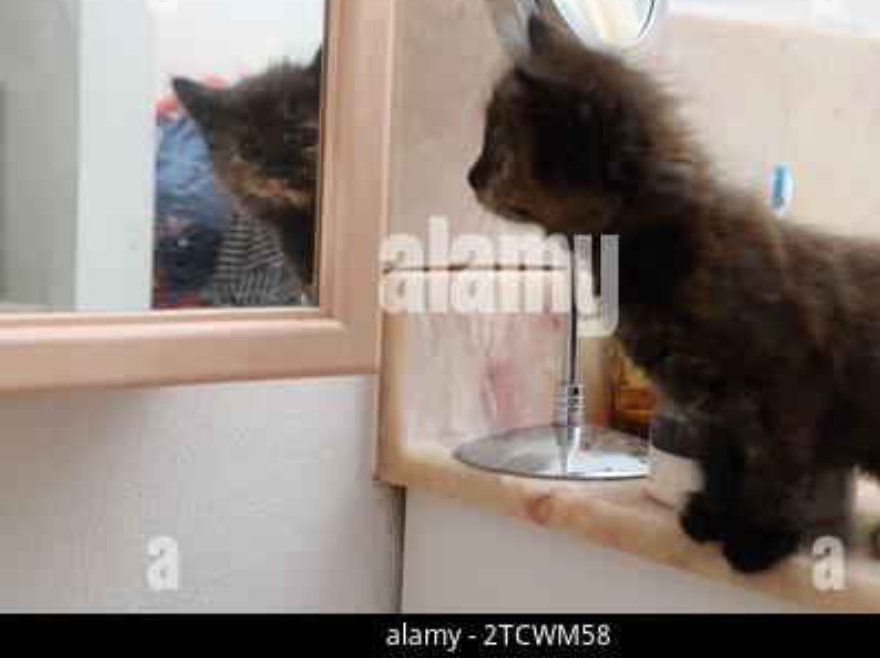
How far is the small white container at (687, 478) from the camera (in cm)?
64.3
